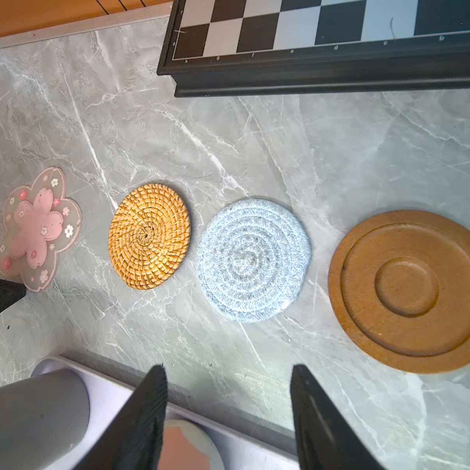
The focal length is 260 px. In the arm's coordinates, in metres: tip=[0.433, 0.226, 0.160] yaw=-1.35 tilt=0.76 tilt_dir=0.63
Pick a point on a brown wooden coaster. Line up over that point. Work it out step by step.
Brown wooden coaster: at (415, 281)
Where the gripper would land: (286, 326)
Error right in the image ~ 0.098 m
Error up in the image ~ 0.034 m
Image right, in the arm's axes = (cos(yaw), sin(yaw)) = (cos(-1.35), sin(-1.35)) = (0.219, -0.976)
Image up, in the arm's axes = (-sin(yaw), cos(yaw)) = (0.976, 0.219)
Move = error right * image right + error up * image up = 0.098 * (0.219, -0.976) + 0.034 * (0.976, 0.219) = (0.055, -0.088) m
New position = tip + move = (0.433, 0.226) + (0.055, -0.088) = (0.488, 0.138) m
Length of the move = sqrt(0.055**2 + (-0.088)**2) = 0.104 m
Already lined up (within 0.02 m)? 0.104 >= 0.02, so no
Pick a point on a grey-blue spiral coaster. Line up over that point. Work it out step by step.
Grey-blue spiral coaster: at (253, 248)
Where the gripper would land: (286, 326)
Error right in the image ~ -0.025 m
Error up in the image ~ 0.064 m
Image right, in the arm's axes = (cos(yaw), sin(yaw)) = (cos(-1.35), sin(-1.35)) = (0.219, -0.976)
Image up, in the arm's axes = (-sin(yaw), cos(yaw)) = (0.976, 0.219)
Move = error right * image right + error up * image up = -0.025 * (0.219, -0.976) + 0.064 * (0.976, 0.219) = (0.057, 0.038) m
New position = tip + move = (0.433, 0.226) + (0.057, 0.038) = (0.490, 0.264) m
Length of the move = sqrt(0.057**2 + 0.038**2) = 0.069 m
Already lined up (within 0.02 m)? 0.069 >= 0.02, so no
